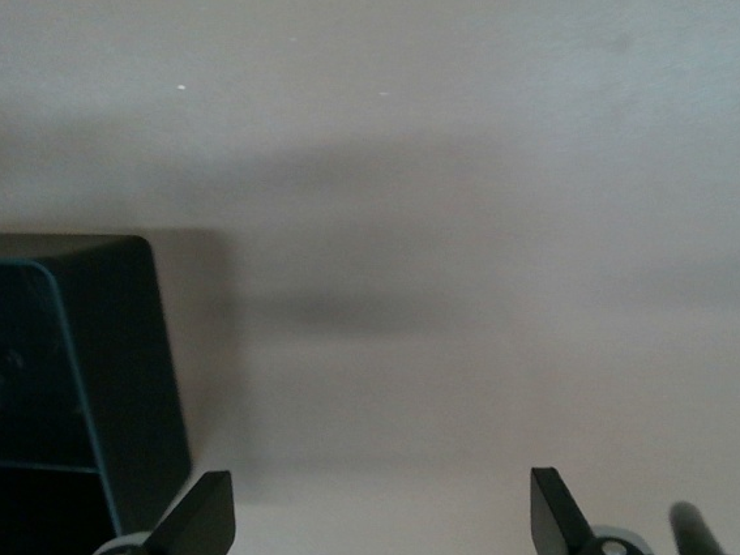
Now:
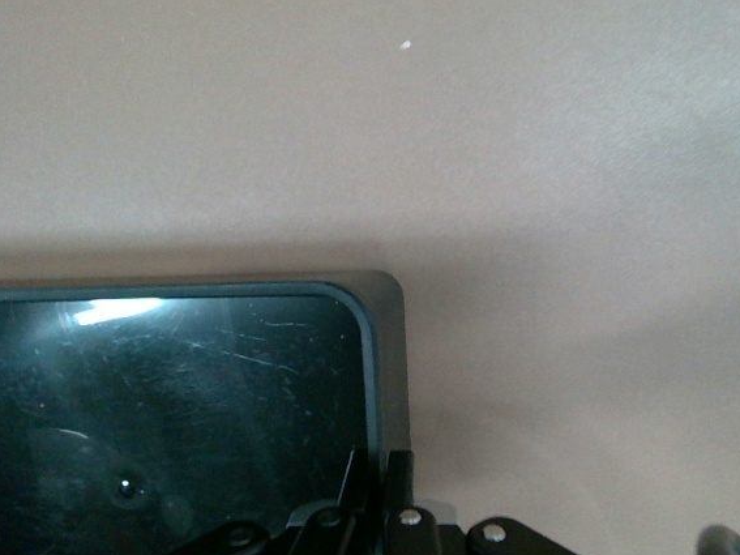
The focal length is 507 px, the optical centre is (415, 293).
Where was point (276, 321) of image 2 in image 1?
[87, 237]
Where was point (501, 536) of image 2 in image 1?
on the gripper
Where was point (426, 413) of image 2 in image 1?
[177, 304]
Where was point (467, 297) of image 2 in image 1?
[206, 242]
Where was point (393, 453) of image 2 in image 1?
on the gripper
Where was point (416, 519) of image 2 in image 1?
on the gripper
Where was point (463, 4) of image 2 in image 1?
[211, 63]
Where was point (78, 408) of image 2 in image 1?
out of view
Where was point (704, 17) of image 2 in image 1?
[348, 104]
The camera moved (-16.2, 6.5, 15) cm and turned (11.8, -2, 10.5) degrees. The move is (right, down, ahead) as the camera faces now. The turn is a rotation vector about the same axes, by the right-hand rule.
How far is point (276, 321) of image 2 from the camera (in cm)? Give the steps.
In image 1: (87, 237)
Lens distortion: small
With the camera's turn undone = (87, 237) rotated by (-11.8, 2, -10.5) degrees = (113, 400)
Parallax in x = 113 - 276 = -163 px
Pixels from centre = 113 - 415 = -302 px
Depth = (focal length * move right - pixels from centre * move ahead) / parallax = (507 * (-16.2) - (-302) * 15) / (-163) = (-8213.4 - (-4530)) / (-163) = -3683.4 / (-163) = 22.6 cm
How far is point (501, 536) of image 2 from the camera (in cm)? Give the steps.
In image 1: it moves with the camera, so can't triangulate
Estimated depth ≈ 10.7 cm
